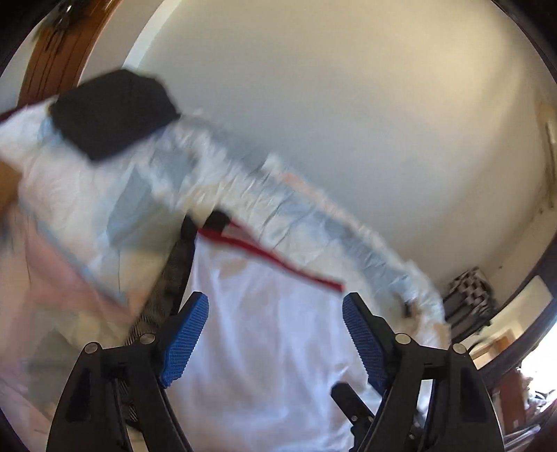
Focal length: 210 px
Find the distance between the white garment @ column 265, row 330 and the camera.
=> 27.5 centimetres
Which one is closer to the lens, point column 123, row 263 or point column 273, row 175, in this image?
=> point column 123, row 263
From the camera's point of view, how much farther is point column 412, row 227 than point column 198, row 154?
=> 57.9 centimetres
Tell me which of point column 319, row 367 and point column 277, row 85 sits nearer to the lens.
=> point column 319, row 367
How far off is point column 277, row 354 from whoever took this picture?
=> 26.6 centimetres
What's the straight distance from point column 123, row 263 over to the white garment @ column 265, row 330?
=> 20.6 centimetres
